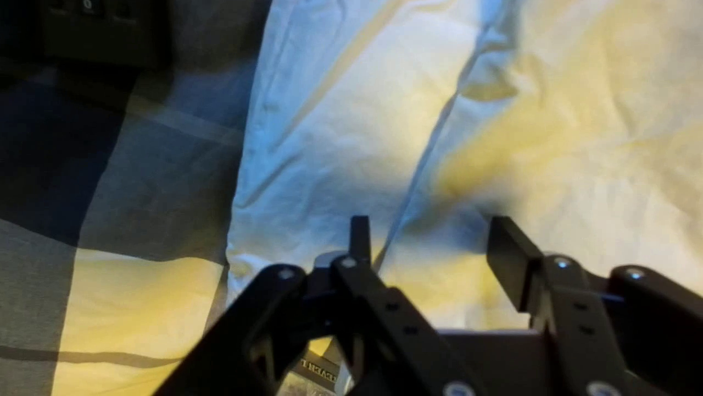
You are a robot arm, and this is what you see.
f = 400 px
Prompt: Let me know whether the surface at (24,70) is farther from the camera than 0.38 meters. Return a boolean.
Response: false

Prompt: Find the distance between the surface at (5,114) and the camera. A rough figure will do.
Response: about 19 centimeters

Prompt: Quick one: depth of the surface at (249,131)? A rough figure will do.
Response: about 18 centimeters

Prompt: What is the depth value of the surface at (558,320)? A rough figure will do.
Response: about 9 centimeters

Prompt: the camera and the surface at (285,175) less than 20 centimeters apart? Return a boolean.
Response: true

